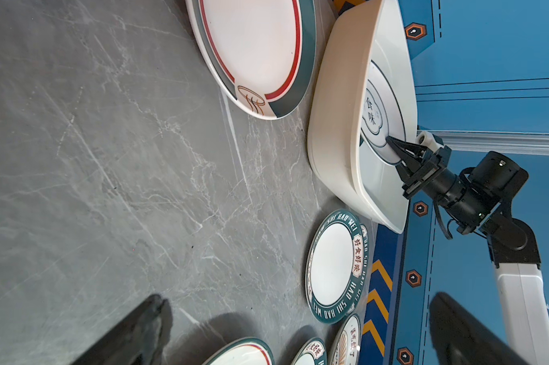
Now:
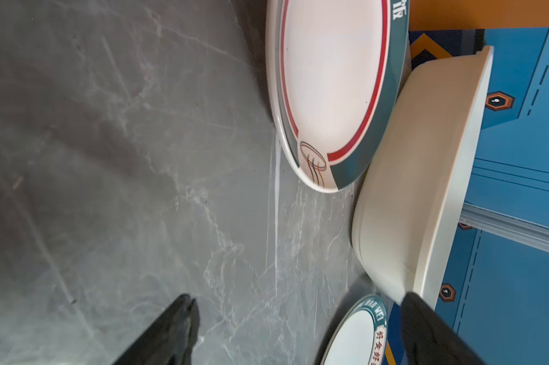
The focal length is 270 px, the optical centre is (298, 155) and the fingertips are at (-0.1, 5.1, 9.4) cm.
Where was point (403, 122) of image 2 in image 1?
[330, 62]
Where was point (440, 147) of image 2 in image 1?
[355, 71]
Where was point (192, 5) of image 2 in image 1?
[139, 7]
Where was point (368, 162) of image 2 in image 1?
[303, 97]
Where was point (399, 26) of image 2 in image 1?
out of view
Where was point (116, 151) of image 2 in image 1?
[117, 100]
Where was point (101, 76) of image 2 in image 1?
[99, 57]
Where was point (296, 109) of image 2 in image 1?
[229, 64]
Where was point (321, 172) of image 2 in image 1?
[260, 106]
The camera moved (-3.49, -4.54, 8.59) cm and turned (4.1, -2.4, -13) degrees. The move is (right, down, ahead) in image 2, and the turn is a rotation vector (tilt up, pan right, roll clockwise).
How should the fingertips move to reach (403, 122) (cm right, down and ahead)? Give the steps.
Same point in image 1: (330, 62)
Lens distortion: small
With the camera's turn undone = (330, 62) rotated by (-4.1, 2.4, 13) degrees = (358, 93)
Shift in x = 358 - 403 = -45 px
Pixels from centre = 358 - 298 = 60 px
Depth = (focal length * move right - pixels from centre * move ahead) / shift = (270 * (-3.49) - 60 * 8.59) / (-45) = (-942.3 - 515.4) / (-45) = -1457.7 / (-45) = 32.4 cm
Right of the camera ~ 12.6 cm
Down from the camera ~ -3.7 cm
Offset = (right, down, depth) - fingertips = (12.6, -3.7, 32.4) - (-0.1, 5.1, 9.4) = (12.7, -8.8, 23.0) cm
Between the fingers? no
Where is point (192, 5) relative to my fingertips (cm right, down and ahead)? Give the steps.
Same point in image 1: (139, 7)
Lens distortion: small
With the camera's turn undone = (139, 7) rotated by (-4.1, 2.4, 13) degrees = (192, 5)
Shift in x = 192 - 192 = 0 px, too small to triangulate
Depth by eye ~ 11.4 cm
Right of the camera ~ -4.5 cm
Down from the camera ~ -5.9 cm
Offset = (right, down, depth) - fingertips = (-4.5, -5.9, 11.4) - (-0.1, 5.1, 9.4) = (-4.4, -11.0, 2.0) cm
Between the fingers? no
